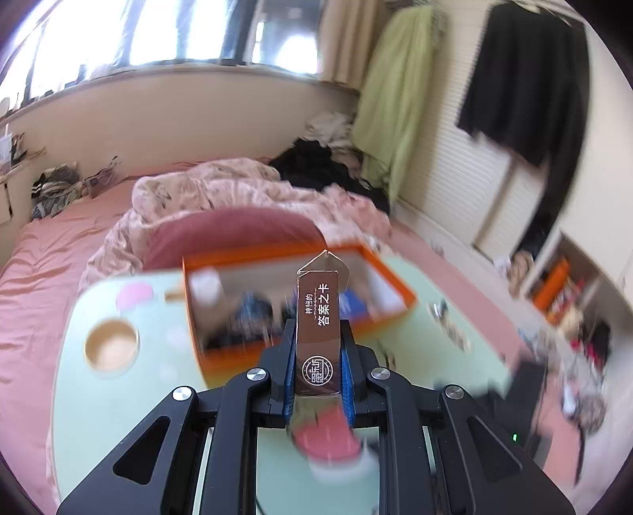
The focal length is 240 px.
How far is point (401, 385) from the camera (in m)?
0.069
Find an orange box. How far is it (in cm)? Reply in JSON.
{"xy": [267, 269], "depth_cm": 29.7}
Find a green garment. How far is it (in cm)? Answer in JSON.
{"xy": [394, 90], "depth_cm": 84.3}
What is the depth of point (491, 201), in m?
0.756
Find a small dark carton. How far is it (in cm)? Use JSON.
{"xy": [324, 277], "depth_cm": 10.5}
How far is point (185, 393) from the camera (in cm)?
6.2
